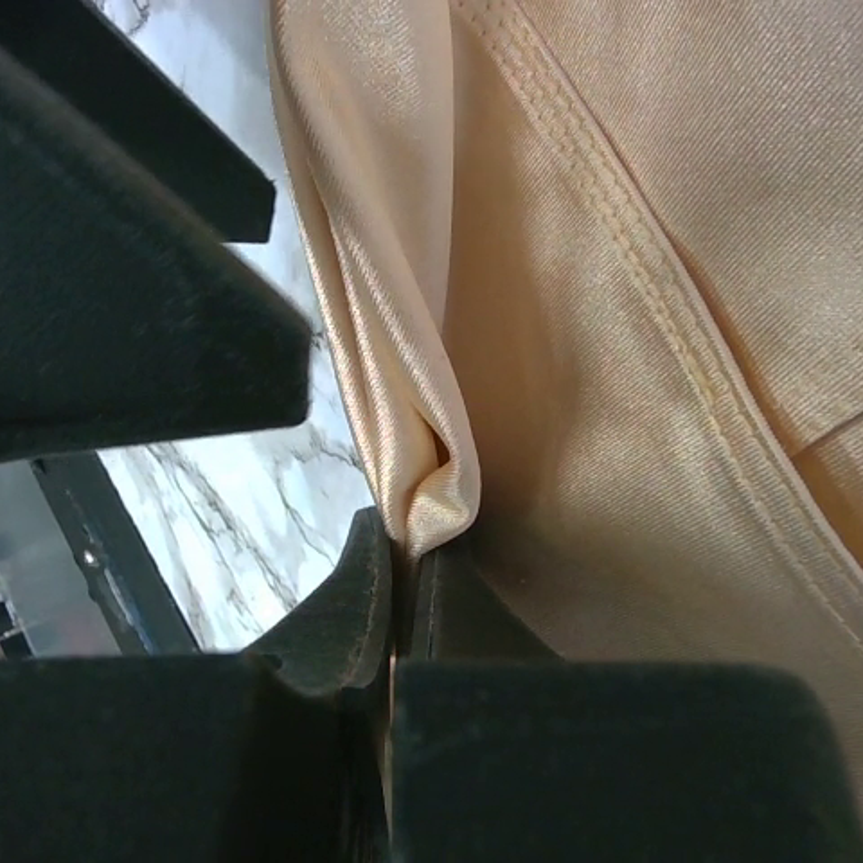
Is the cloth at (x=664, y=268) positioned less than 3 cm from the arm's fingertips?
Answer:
No.
